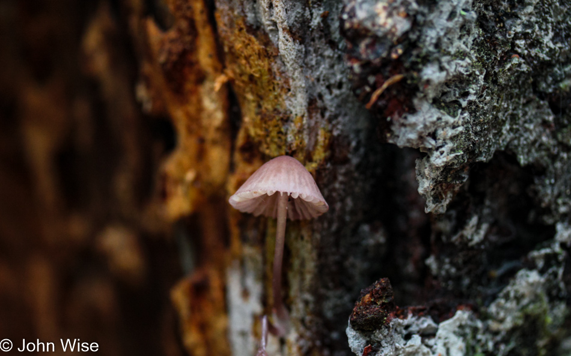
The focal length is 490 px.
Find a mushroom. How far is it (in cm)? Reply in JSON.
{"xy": [280, 203], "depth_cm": 11.4}
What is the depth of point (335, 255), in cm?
12.7
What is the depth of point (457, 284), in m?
0.124
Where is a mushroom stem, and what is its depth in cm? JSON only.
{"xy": [280, 258], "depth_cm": 11.7}
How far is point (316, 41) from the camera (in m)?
0.112
